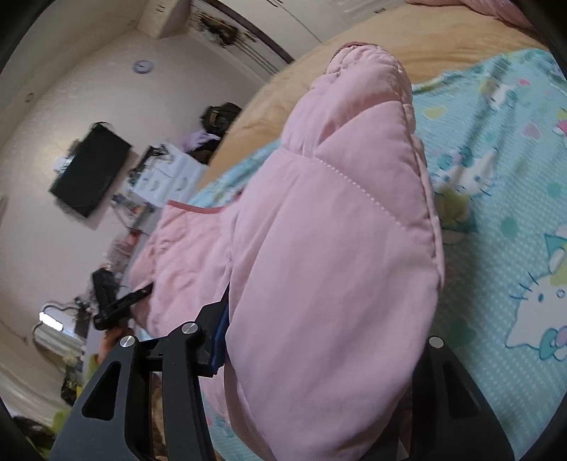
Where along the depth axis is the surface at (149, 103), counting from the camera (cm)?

173cm

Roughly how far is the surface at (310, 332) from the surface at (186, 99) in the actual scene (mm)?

2808mm

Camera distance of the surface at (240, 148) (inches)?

31in

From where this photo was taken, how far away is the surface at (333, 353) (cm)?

6cm

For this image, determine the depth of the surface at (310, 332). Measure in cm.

7cm

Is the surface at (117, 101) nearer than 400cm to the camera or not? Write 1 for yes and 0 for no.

1

